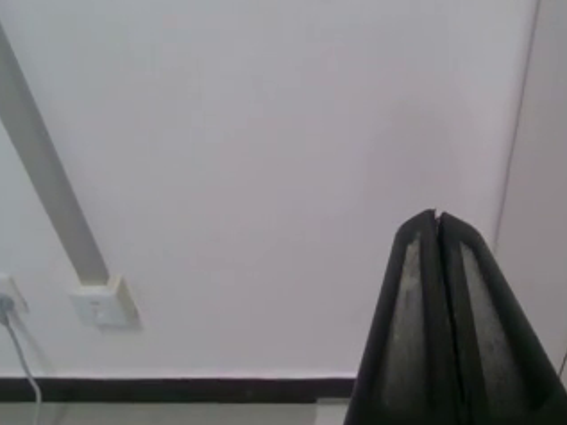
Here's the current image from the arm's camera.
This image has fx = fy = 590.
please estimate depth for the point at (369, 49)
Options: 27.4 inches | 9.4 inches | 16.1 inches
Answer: 27.4 inches
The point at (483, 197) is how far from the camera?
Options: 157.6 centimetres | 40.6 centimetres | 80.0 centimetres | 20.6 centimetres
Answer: 80.0 centimetres
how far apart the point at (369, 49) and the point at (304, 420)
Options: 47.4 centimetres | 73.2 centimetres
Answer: 73.2 centimetres
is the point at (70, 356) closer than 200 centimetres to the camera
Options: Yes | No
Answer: Yes
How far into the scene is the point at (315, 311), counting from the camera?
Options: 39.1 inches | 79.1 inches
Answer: 39.1 inches
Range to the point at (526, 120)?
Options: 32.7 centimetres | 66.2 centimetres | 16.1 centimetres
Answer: 66.2 centimetres
